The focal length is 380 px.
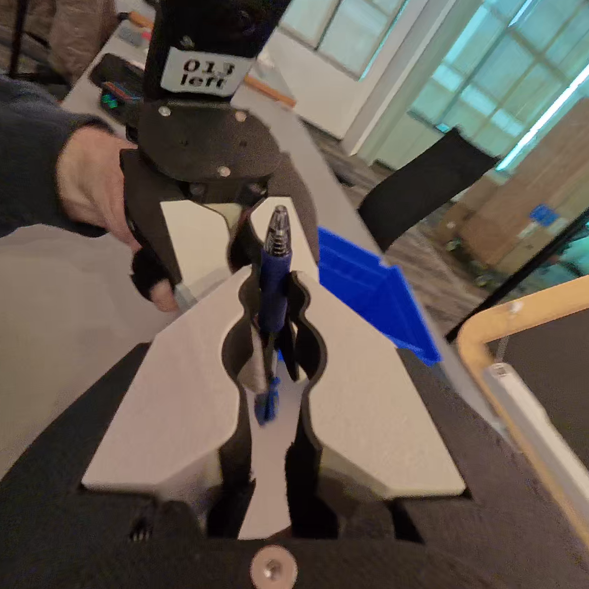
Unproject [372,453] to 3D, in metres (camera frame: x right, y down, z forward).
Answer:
(0.014, 0.029, 0.069)

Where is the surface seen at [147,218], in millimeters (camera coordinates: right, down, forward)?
(-64, -32, 161)

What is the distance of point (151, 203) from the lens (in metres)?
0.165

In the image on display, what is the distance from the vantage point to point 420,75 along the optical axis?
4.944m

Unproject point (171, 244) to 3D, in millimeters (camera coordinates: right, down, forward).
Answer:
(-53, -21, 160)

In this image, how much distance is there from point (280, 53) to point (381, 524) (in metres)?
5.490

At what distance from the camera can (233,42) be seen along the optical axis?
0.535 ft

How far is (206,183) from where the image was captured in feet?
0.593

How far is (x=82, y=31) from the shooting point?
1.586m

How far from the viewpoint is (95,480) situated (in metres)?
0.061

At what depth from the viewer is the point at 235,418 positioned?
0.073 m

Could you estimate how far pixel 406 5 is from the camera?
4.722 meters

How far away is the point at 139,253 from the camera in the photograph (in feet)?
0.605
